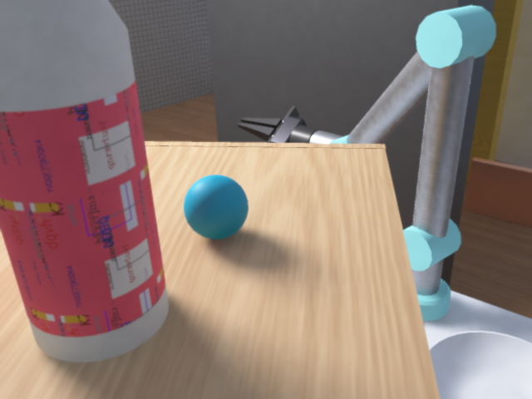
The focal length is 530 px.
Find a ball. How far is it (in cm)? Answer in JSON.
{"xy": [215, 207], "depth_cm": 30.5}
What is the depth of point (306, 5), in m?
1.395
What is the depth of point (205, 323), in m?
0.260
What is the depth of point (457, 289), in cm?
180.0
